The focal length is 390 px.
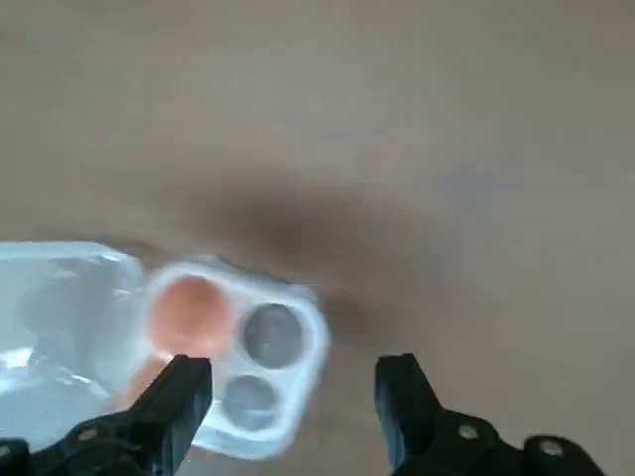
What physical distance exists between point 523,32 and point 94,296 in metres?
0.277

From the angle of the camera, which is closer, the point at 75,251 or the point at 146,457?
the point at 146,457

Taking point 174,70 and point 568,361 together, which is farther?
point 568,361

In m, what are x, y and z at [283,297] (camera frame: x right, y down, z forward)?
(-0.020, 0.030, 0.211)

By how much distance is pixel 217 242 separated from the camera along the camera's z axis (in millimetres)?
235

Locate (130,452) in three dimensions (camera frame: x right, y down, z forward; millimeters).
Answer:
(-42, 47, 85)

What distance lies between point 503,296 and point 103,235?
0.830ft

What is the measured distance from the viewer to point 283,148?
22.5cm

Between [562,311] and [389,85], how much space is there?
18.1 cm

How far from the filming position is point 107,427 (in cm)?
9.0

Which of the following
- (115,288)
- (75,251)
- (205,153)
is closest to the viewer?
(75,251)

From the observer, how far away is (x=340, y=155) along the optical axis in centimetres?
22.6

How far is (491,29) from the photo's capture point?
0.699ft

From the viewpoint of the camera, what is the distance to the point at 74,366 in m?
0.210

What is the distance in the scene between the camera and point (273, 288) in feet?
0.715

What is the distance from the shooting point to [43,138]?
0.731 ft

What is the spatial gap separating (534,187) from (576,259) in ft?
0.180

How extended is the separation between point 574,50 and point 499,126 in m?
0.057

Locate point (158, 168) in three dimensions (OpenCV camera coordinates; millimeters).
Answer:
(-96, -44, 227)

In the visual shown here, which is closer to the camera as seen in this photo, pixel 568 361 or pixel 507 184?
pixel 507 184

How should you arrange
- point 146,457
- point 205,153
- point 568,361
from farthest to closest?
point 568,361 > point 205,153 > point 146,457

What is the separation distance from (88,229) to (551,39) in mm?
293

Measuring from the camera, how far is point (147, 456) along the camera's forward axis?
0.087 metres
